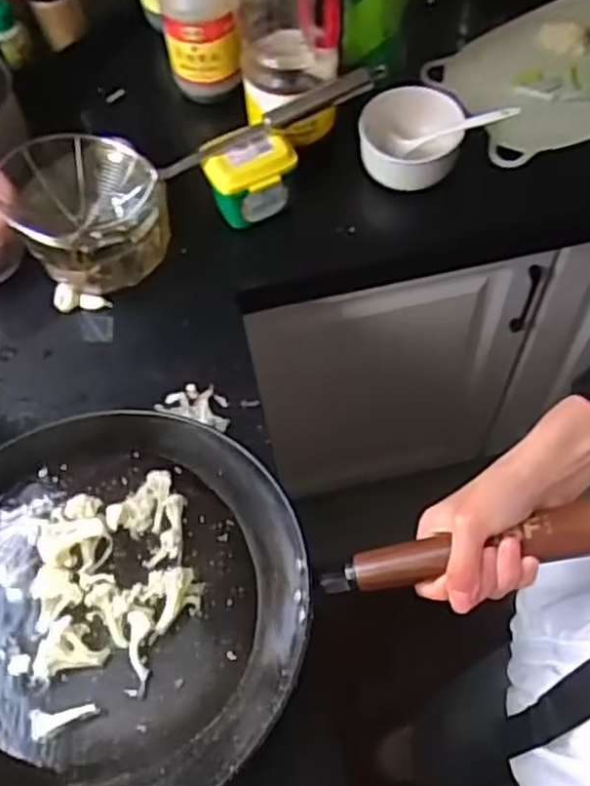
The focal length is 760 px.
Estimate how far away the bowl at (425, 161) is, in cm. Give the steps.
Endpoints: (358, 135), (464, 135)
Actual size ≈ 12.0 cm
Size in pixels = 464 - 358 = 106 px
Distance = focal length × actual size / size in pixels = 760 × 12.0 / 106 = 86.0 cm
